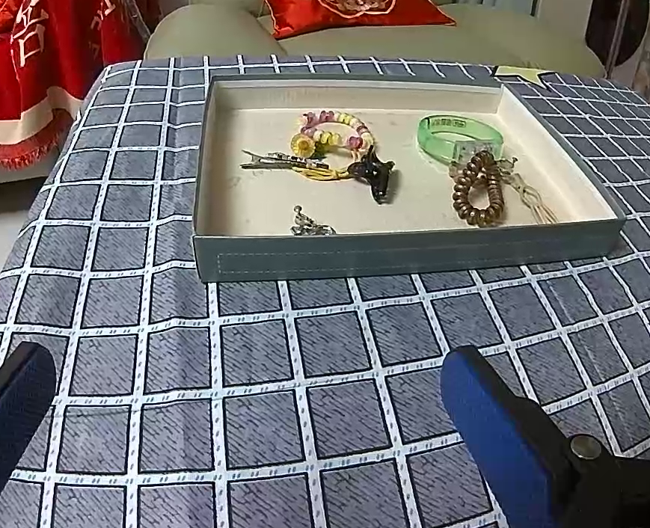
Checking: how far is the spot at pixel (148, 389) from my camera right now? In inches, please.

8.1

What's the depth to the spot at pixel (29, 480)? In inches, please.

6.4

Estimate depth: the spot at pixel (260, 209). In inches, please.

11.8

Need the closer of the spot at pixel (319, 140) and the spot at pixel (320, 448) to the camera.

spot at pixel (320, 448)

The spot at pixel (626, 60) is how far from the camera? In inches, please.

68.2

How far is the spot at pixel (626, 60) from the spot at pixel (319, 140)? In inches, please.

87.0

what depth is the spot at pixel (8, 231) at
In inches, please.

39.8

